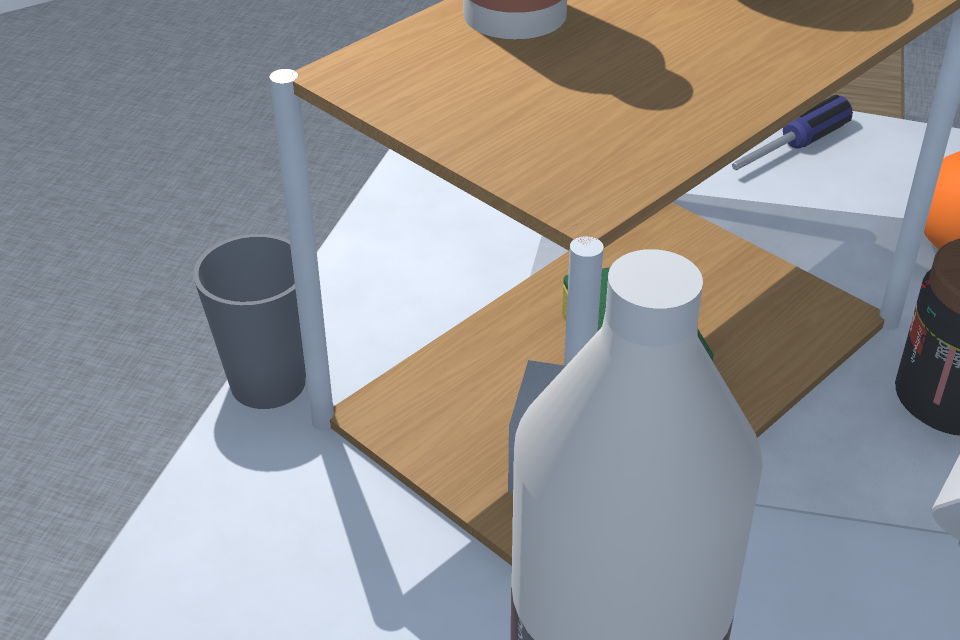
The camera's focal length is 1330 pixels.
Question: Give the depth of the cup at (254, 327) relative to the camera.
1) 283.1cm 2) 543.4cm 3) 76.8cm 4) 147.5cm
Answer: 3) 76.8cm

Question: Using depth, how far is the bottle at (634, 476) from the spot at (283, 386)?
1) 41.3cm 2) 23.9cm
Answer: 1) 41.3cm

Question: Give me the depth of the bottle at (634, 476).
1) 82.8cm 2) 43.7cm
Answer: 2) 43.7cm

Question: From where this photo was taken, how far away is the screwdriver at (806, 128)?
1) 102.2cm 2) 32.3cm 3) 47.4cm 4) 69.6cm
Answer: 1) 102.2cm

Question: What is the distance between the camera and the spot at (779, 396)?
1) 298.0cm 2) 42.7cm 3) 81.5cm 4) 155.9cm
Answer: 3) 81.5cm

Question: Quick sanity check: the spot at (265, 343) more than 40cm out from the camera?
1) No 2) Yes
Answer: 2) Yes

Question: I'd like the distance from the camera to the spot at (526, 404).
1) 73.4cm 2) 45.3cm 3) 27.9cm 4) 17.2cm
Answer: 1) 73.4cm

